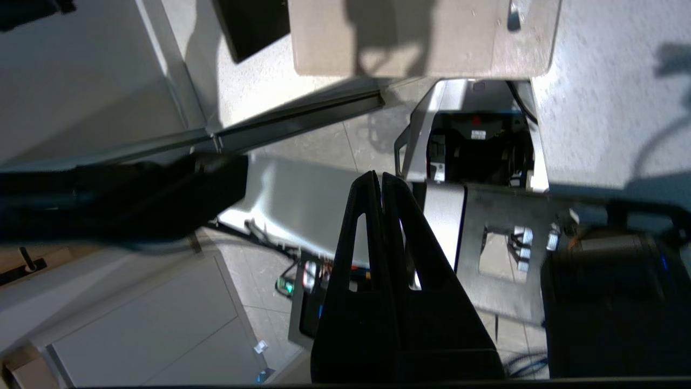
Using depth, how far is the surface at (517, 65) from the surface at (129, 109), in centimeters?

About 72.9 centimeters.

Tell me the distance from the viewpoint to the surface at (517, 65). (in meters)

I'd estimate 0.368 meters.

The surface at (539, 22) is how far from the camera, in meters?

Its depth is about 0.347 meters.

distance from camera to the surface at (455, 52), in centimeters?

The depth is 40.6 centimeters.

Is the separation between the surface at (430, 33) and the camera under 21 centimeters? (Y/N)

N

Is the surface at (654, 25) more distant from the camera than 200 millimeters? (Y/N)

Y

